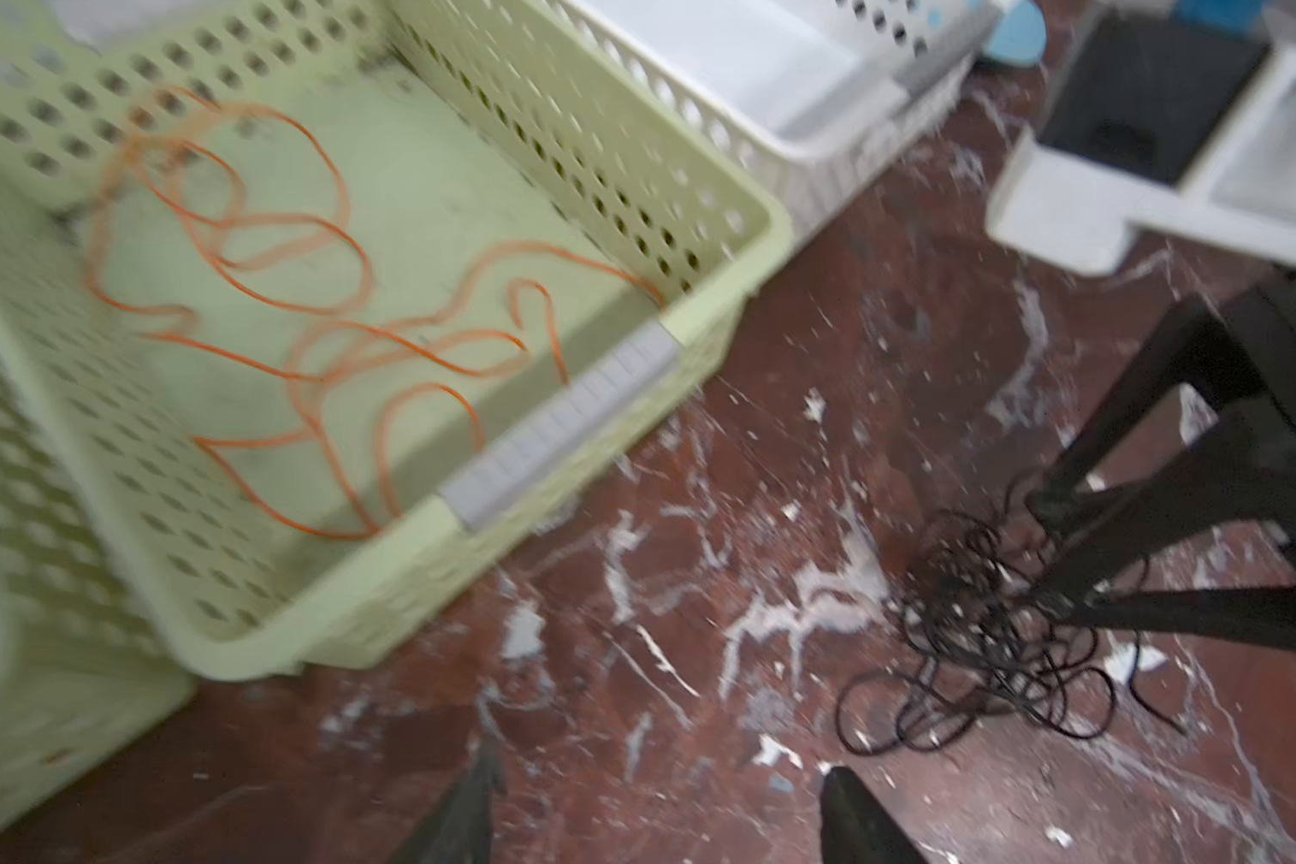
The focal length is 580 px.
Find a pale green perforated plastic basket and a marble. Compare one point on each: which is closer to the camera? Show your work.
Pale green perforated plastic basket: pixel (490, 137), depth ~ 31.0 cm
Marble: pixel (1260, 849), depth ~ 20.8 cm
Compare the depths: 20.8 < 31.0
Closer to the camera: marble
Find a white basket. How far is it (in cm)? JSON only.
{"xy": [770, 48], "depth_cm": 35.8}
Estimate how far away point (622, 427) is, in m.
0.225
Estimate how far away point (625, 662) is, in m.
0.218
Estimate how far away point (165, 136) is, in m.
0.284
